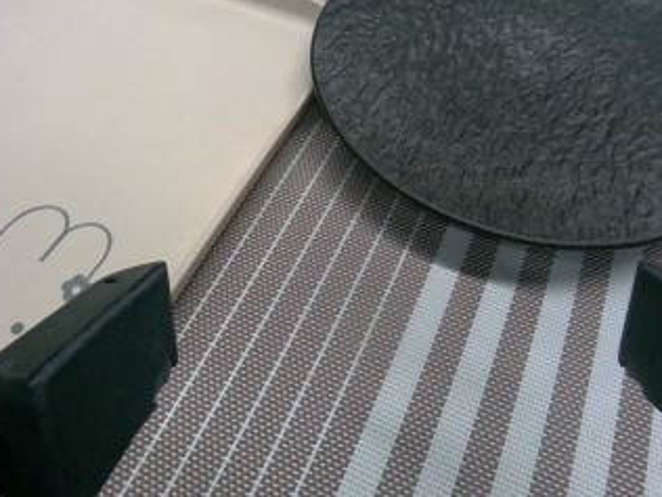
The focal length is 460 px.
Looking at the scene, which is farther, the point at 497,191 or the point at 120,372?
the point at 497,191

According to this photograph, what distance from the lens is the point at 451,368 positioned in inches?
6.50

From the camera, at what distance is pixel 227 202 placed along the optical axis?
18.7 centimetres

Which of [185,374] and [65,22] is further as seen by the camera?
[65,22]

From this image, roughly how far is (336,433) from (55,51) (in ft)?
0.800

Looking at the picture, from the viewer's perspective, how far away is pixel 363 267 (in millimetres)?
186

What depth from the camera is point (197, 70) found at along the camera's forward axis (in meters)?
0.241

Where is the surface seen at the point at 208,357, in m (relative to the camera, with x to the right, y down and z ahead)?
(-0.045, 0.040, 0.170)

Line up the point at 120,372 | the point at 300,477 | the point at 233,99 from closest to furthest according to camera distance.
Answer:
the point at 120,372 → the point at 300,477 → the point at 233,99

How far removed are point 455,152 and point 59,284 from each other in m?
0.171

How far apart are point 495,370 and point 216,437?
10.1cm

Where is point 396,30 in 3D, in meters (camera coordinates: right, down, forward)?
(0.034, -0.113, 0.233)

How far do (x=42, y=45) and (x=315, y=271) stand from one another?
0.663 feet

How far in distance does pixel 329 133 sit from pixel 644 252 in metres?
0.149

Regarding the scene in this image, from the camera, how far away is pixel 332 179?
0.678 feet

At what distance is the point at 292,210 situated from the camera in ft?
0.654

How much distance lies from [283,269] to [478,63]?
5.67 inches

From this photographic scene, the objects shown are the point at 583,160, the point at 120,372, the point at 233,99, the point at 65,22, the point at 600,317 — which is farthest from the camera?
the point at 65,22

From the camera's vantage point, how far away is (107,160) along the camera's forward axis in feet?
0.702

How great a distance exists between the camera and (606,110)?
0.685ft

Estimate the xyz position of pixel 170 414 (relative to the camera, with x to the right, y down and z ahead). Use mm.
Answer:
(-56, 58, 161)

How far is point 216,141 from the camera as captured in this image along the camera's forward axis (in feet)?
0.715

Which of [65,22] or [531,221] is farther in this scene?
[65,22]
